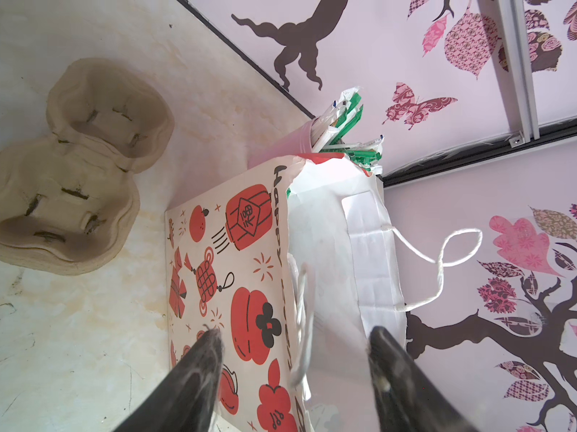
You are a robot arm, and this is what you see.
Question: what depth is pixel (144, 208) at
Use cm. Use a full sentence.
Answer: From the lens, pixel (144, 208) is about 33.0 cm away.

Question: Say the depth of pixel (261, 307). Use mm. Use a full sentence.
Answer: The z-distance from the camera to pixel (261, 307) is 198 mm.

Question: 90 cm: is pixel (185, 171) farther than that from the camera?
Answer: no

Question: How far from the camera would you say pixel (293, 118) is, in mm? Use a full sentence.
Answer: The camera sees pixel (293, 118) at a depth of 589 mm.

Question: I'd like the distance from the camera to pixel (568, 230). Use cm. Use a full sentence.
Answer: From where the picture was taken, pixel (568, 230) is about 58.3 cm away.

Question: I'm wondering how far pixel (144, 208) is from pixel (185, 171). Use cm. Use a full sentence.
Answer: Pixel (144, 208) lies at a distance from pixel (185, 171) of about 8.1 cm.

